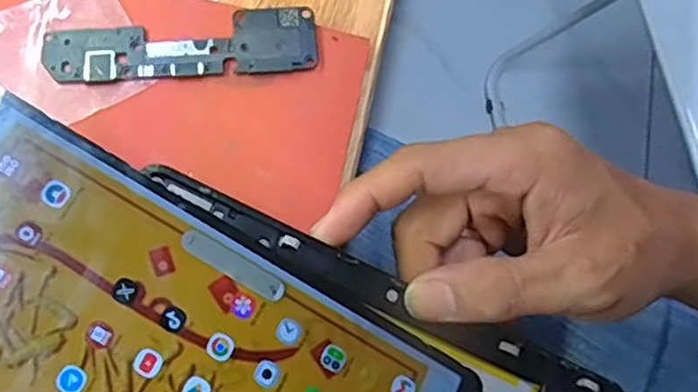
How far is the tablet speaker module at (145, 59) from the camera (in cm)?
27.8
